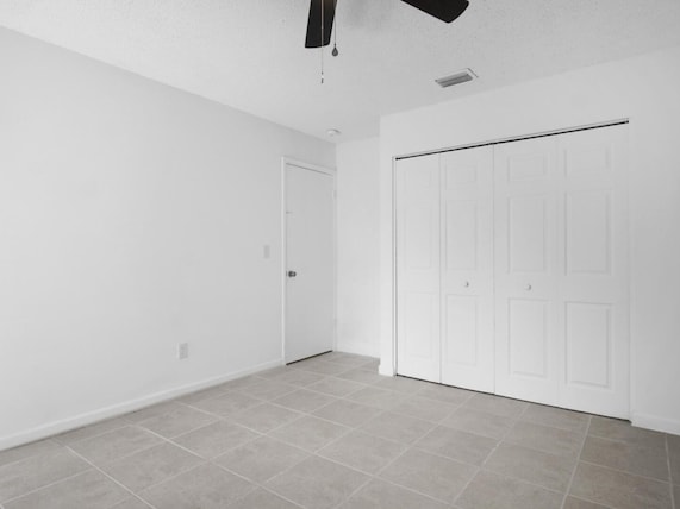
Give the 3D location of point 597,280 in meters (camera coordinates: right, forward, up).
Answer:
(1.81, 2.93, -0.18)

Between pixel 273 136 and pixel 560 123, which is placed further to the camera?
pixel 273 136

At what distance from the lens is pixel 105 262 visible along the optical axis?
2959 mm

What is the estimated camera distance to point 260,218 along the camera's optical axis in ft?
13.4

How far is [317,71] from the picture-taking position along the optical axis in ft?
10.1

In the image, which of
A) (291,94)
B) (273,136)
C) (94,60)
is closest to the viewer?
(94,60)

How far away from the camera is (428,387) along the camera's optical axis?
143 inches

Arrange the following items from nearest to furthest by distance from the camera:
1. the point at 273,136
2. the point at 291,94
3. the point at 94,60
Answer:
the point at 94,60, the point at 291,94, the point at 273,136

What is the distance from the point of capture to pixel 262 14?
2323 mm

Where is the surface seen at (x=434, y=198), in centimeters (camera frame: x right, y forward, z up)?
(84, 371, 50)

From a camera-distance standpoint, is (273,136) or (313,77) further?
(273,136)

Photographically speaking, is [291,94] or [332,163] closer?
[291,94]

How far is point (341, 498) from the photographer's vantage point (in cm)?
201

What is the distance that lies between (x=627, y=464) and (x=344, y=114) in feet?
11.1

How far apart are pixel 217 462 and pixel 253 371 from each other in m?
1.67

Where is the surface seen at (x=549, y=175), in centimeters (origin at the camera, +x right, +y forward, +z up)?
(157, 313, 59)

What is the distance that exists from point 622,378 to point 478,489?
1.49m

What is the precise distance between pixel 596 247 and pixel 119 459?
3333mm

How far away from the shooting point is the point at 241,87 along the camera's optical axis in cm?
335

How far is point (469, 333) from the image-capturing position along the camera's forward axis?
353cm

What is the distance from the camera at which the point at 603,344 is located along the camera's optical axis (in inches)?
115

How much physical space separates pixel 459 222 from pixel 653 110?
149 cm

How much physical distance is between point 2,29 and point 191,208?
1.58 meters
